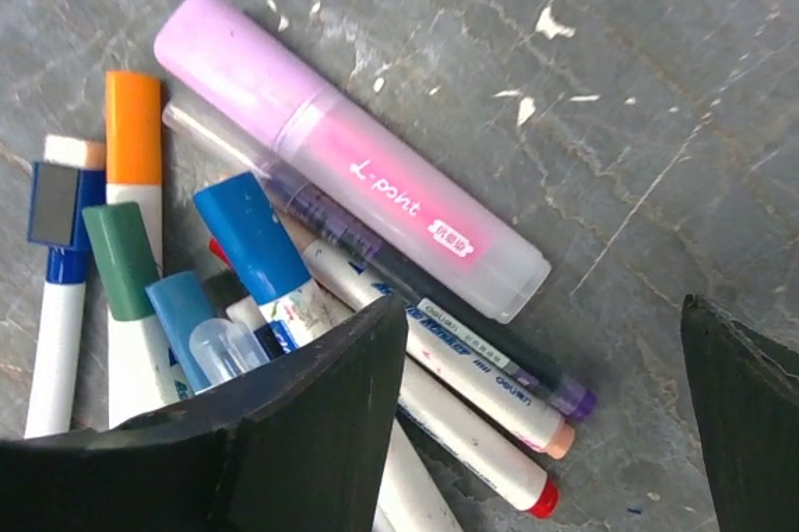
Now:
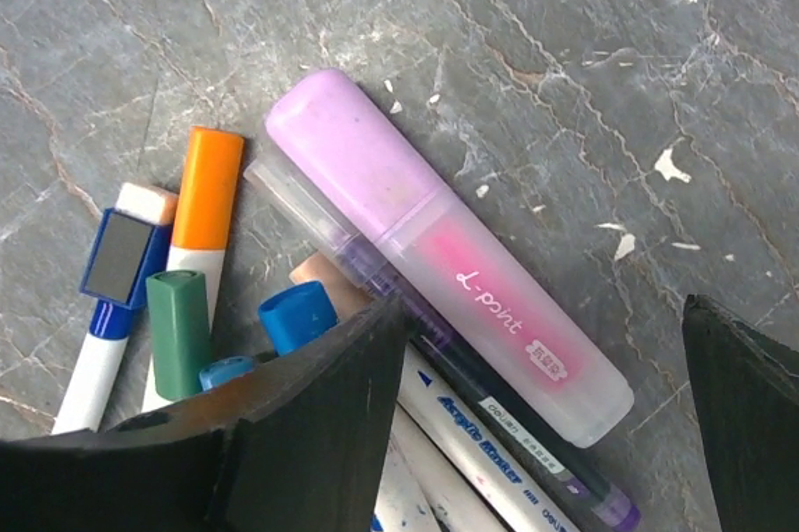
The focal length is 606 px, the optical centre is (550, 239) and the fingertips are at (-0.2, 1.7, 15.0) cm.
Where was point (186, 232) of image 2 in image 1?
[117, 170]
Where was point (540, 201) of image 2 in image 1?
[434, 83]
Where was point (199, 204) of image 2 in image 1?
[124, 143]
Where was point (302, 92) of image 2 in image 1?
[179, 17]
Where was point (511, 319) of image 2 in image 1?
[409, 201]
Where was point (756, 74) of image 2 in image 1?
out of view
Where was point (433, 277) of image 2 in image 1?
[329, 171]
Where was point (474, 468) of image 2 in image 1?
[417, 342]
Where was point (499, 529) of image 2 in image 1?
[455, 402]
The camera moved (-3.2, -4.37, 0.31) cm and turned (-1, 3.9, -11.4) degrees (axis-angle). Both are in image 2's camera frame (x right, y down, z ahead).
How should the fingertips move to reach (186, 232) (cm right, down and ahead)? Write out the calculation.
In image 1: (117, 170)
Lens distortion: small
With the camera's turn undone = (117, 170) rotated by (1, -3.9, 11.4) degrees = (75, 62)
Shift in y = 62 - 232 = -170 px
Pixels from centre = 62 - 239 = -177 px
Depth = (focal length · move down - pixels from centre · move ahead) / shift = (606 · (-4.37) - (-177) · 0.31) / (-170) = (-2648.22 - (-54.87)) / (-170) = -2593.35 / (-170) = 15.3 cm
Right of the camera = (x - centre x) · depth / focal length = (186 - 550) · 15.3 / 606 = -9.2 cm
Down from the camera = (y - centre y) · depth / focal length = (232 - 239) · 15.3 / 606 = -0.2 cm
Offset = (right, down, depth) - fingertips = (-9.2, -0.2, 15.3) - (-0.2, 1.7, 15.0) = (-9.0, -1.9, 0.3) cm
Between the fingers? no
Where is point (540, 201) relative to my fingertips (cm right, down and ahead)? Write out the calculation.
In image 1: (434, 83)
Lens distortion: small
With the camera's turn undone = (434, 83) rotated by (1, -3.9, 11.4) degrees = (425, 45)
Shift in y = 45 - 201 = -156 px
Pixels from centre = 45 - 239 = -194 px
Depth = (focal length · move down - pixels from centre · move ahead) / shift = (606 · (-4.37) - (-194) · 0.31) / (-156) = (-2648.22 - (-60.14)) / (-156) = -2588.08 / (-156) = 16.6 cm
Right of the camera = (x - centre x) · depth / focal length = (540 - 550) · 16.6 / 606 = -0.3 cm
Down from the camera = (y - centre y) · depth / focal length = (201 - 239) · 16.6 / 606 = -1.0 cm
Offset = (right, down, depth) - fingertips = (-0.3, -1.0, 16.6) - (-0.2, 1.7, 15.0) = (-0.1, -2.7, 1.6) cm
Between the fingers? no
